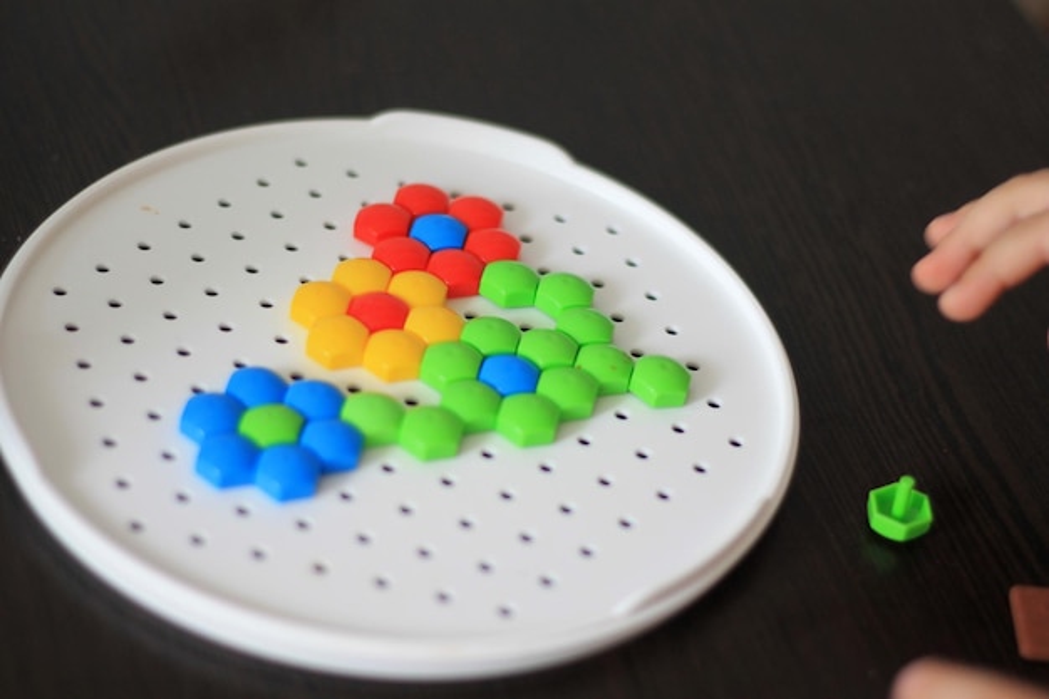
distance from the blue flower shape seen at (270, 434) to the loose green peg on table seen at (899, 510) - 19 centimeters.
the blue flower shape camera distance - 63 centimeters.
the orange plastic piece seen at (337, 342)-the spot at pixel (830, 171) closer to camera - The orange plastic piece seen at (337, 342).
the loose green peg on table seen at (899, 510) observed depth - 66 centimeters.
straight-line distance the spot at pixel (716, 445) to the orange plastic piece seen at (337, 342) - 12 centimeters.
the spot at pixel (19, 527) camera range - 62 centimeters.
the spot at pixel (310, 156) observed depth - 75 centimeters.
